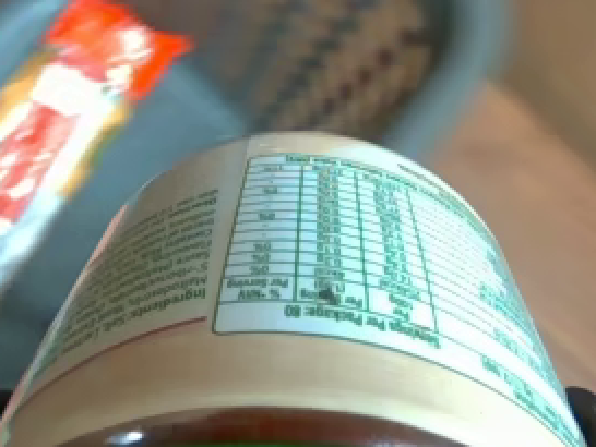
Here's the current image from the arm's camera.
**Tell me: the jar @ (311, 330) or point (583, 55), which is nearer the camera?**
The jar @ (311, 330) sits closer.

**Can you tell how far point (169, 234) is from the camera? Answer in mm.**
It's roughly 88 mm from the lens.

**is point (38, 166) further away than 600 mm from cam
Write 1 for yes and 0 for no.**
0

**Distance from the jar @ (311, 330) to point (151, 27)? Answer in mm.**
About 470 mm apart.

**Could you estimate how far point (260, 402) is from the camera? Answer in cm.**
6.4 cm, roughly.

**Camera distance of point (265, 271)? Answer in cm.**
7.8 cm or so.

